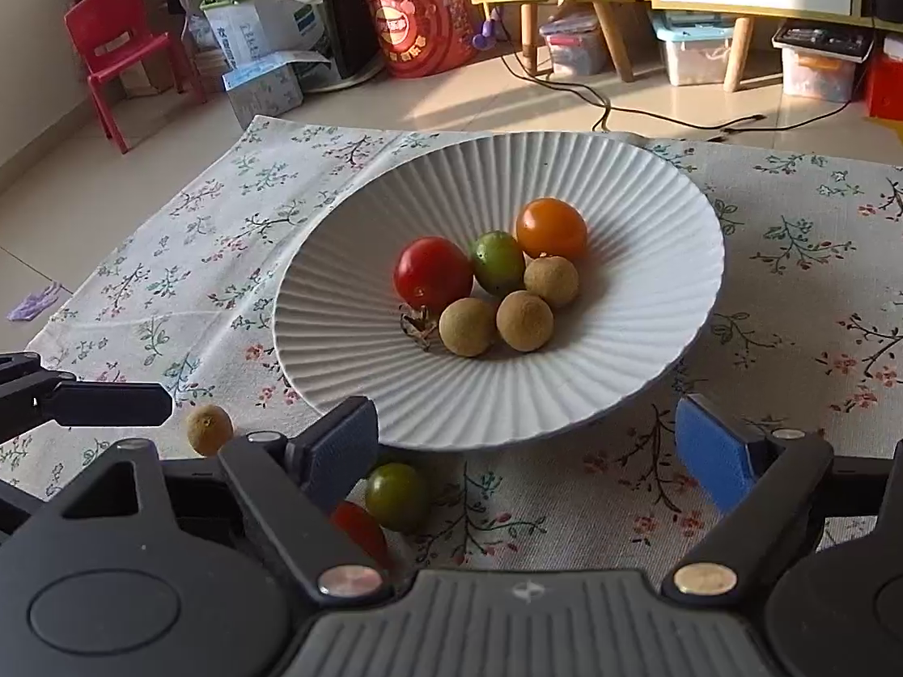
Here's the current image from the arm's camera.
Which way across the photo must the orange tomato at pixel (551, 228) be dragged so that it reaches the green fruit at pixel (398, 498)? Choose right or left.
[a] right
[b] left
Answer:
[b] left
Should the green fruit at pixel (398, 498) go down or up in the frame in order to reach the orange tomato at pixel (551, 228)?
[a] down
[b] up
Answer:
[b] up
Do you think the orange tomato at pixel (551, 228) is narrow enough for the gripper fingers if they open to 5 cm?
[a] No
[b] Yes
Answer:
[b] Yes
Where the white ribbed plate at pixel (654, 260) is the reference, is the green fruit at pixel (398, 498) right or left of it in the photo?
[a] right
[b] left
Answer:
[b] left
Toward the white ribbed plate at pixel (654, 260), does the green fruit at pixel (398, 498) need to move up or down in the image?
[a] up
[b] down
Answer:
[a] up
